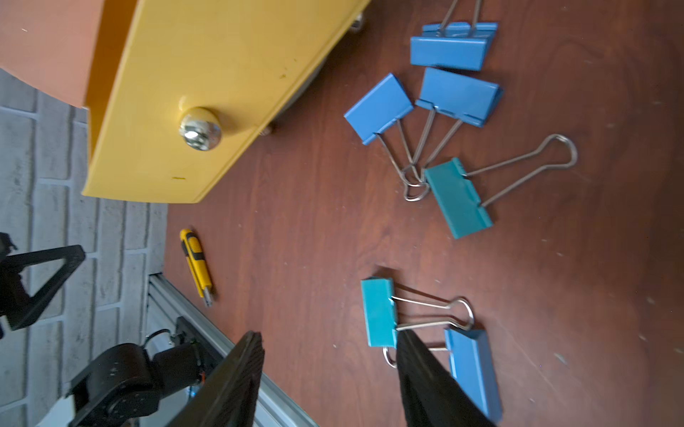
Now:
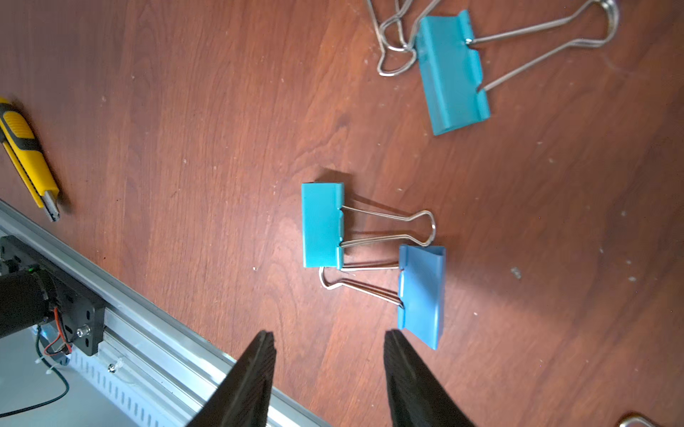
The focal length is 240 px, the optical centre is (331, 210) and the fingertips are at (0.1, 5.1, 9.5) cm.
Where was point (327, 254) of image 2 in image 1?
[386, 335]
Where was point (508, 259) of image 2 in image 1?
[548, 344]
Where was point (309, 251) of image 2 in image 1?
[372, 332]
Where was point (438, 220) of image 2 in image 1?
[473, 307]
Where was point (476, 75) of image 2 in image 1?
[474, 196]
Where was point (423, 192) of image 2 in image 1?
[456, 283]
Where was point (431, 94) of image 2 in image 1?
[443, 212]
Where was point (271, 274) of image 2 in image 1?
[347, 351]
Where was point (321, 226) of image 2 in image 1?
[379, 312]
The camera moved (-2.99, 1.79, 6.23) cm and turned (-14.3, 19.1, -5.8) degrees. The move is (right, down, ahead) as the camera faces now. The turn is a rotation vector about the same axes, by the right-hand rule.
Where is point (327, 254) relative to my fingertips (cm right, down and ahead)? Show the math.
Same point in image 1: (386, 335)
Lens distortion: small
With the camera's turn undone = (386, 335) rotated by (14.3, -19.1, 5.8) degrees = (295, 266)
Shift in x = 295 - 327 = -32 px
Pixels from centre = 295 - 331 = -36 px
Depth = (focal length * move right - pixels from centre * move ahead) / shift = (240 * (-2.99) - (-36) * 6.23) / (-32) = (-717.6 - (-224.28)) / (-32) = -493.32 / (-32) = 15.4 cm
Right of the camera ≈ -0.2 cm
Down from the camera ≈ 2.6 cm
Offset = (right, down, depth) - fingertips = (-0.2, 2.6, 15.4) - (0.1, 5.1, 9.5) = (-0.3, -2.5, 5.9) cm
Between the fingers? no
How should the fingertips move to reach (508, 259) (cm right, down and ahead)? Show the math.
Same point in image 1: (548, 344)
Lens distortion: small
With the camera's turn undone = (548, 344) rotated by (14.3, -19.1, 5.8) degrees = (413, 269)
Shift in x = 413 - 508 = -95 px
Pixels from centre = 413 - 331 = 82 px
Depth = (focal length * move right - pixels from centre * move ahead) / shift = (240 * (-2.99) - 82 * 6.23) / (-95) = (-717.6 - 510.86) / (-95) = -1228.46 / (-95) = 12.9 cm
Right of the camera = (x - centre x) * depth / focal length = (508 - 331) * 12.9 / 240 = 9.5 cm
Down from the camera = (y - centre y) * depth / focal length = (259 - 210) * 12.9 / 240 = 2.6 cm
Offset = (right, down, depth) - fingertips = (9.5, 2.6, 12.9) - (0.1, 5.1, 9.5) = (9.4, -2.5, 3.4) cm
Between the fingers? no
